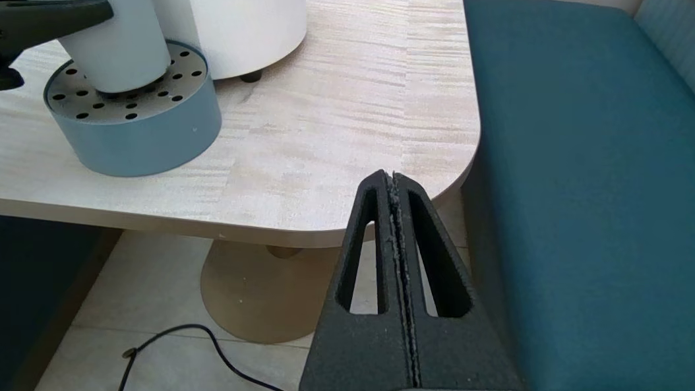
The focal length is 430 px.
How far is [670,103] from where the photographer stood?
0.934 m

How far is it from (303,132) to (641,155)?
2.504 feet

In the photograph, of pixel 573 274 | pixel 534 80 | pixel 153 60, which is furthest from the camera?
pixel 534 80

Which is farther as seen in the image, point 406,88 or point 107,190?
point 406,88

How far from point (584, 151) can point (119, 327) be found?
1.102m

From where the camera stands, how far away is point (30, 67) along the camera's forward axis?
425 mm

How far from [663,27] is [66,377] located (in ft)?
5.768

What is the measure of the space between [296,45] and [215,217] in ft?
0.717

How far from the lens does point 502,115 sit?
901 mm

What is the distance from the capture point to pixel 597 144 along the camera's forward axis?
32.93 inches

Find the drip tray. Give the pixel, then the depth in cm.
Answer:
(138, 130), 29.9 cm

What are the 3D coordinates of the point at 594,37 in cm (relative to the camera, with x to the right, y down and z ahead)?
(66.4, -42.3, 112.5)

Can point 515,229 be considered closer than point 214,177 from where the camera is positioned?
No

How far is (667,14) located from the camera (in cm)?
115.1

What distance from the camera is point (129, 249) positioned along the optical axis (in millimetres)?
1144

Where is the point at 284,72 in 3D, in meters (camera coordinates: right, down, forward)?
(-0.064, -0.124, 0.429)

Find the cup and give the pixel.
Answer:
(117, 46)

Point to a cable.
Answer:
(189, 326)

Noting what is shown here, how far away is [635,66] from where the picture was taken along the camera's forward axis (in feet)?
3.394

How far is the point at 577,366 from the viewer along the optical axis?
0.548m
